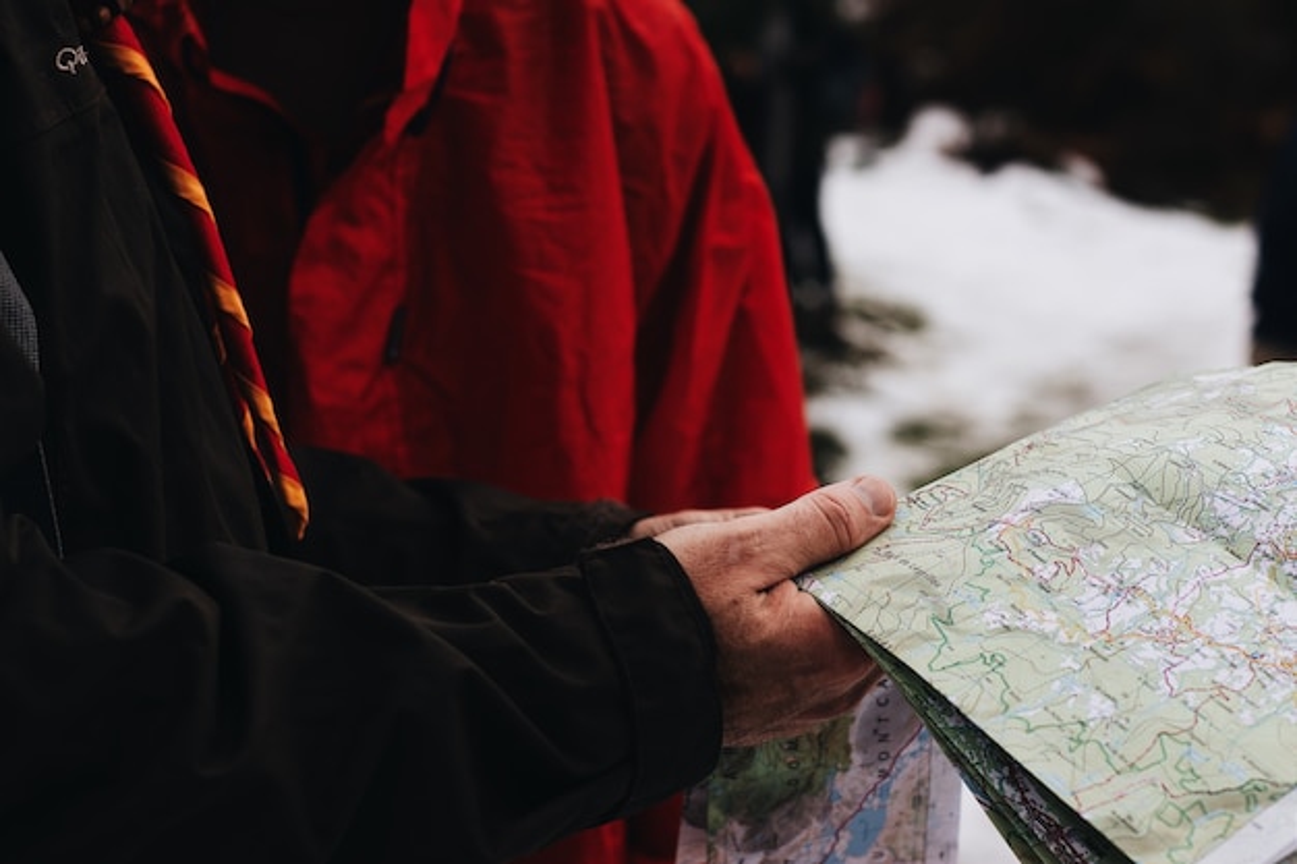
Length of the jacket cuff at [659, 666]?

11.0 centimeters

